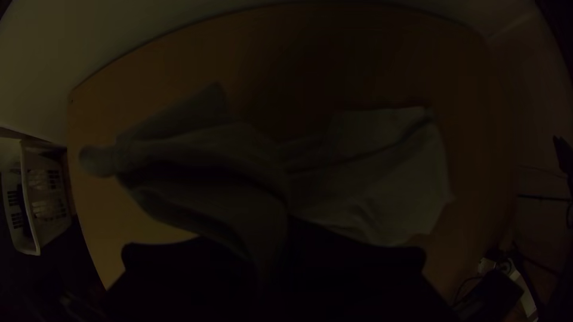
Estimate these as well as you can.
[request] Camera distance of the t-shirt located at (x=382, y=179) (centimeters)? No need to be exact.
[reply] 25
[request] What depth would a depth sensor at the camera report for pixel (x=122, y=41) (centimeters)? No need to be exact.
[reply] 25
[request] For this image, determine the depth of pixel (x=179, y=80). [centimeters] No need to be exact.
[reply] 28
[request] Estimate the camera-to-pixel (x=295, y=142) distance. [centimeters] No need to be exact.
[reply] 28
